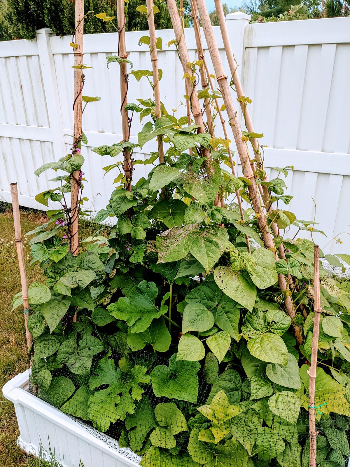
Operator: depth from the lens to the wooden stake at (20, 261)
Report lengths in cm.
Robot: About 160.4 cm
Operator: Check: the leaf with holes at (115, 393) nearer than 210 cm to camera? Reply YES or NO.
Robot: YES
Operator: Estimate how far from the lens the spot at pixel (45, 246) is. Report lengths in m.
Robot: About 1.505 m
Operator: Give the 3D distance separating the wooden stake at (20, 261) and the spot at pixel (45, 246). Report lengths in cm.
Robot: About 14.8 cm
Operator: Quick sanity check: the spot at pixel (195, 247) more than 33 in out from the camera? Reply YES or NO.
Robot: YES
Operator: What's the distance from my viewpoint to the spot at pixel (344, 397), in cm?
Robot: About 139.0 cm
